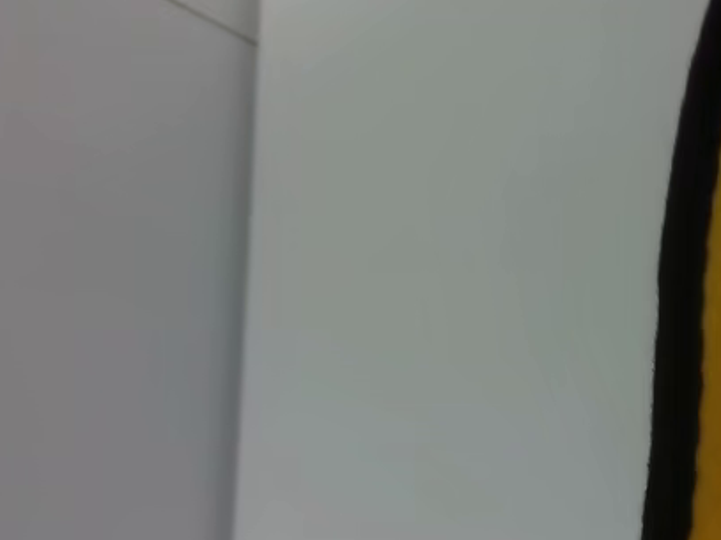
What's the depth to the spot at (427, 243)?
15.6 in
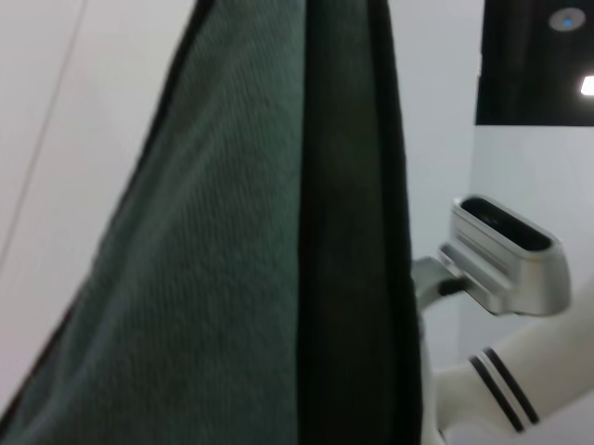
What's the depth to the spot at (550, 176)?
54.3 in
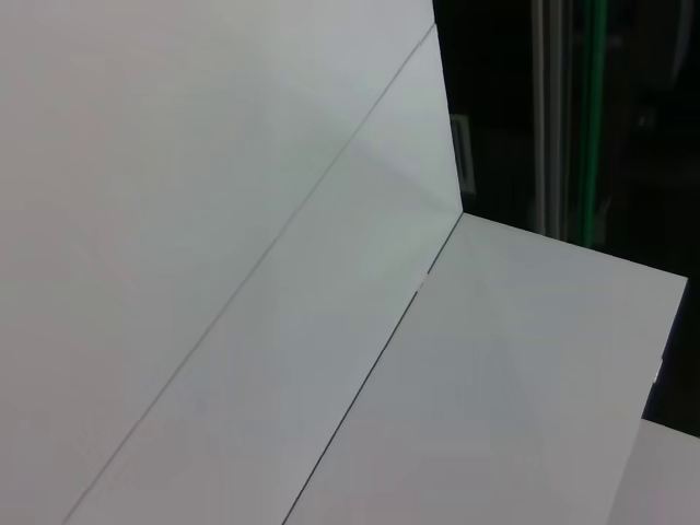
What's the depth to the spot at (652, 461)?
56.5 in
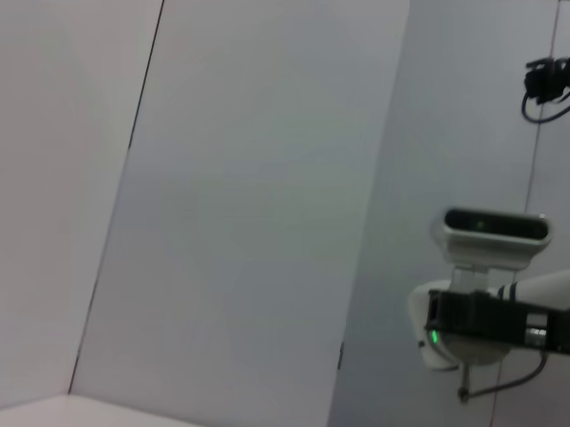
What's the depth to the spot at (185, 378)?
32.6 in
